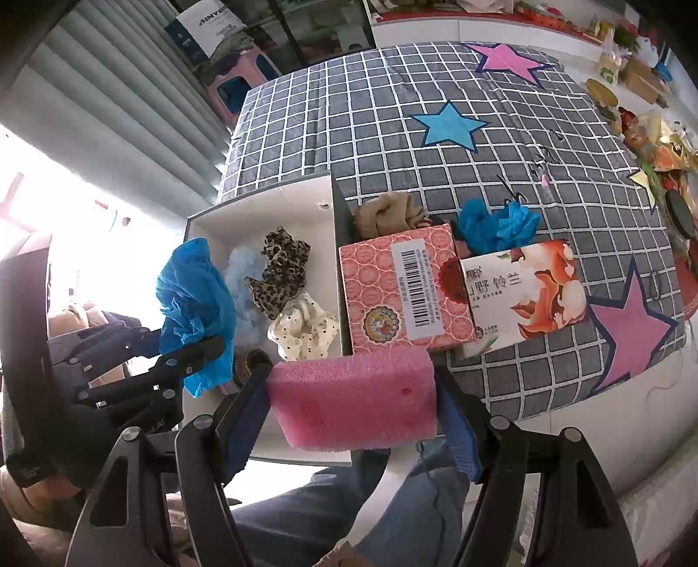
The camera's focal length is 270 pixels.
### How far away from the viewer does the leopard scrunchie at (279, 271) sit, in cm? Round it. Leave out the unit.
30

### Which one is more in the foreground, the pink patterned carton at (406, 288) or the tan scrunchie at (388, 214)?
pink patterned carton

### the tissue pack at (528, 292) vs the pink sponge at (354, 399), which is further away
tissue pack

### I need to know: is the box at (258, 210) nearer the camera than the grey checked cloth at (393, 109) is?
Yes

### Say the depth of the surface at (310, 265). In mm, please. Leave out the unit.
335

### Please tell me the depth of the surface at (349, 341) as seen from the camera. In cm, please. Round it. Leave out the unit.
21

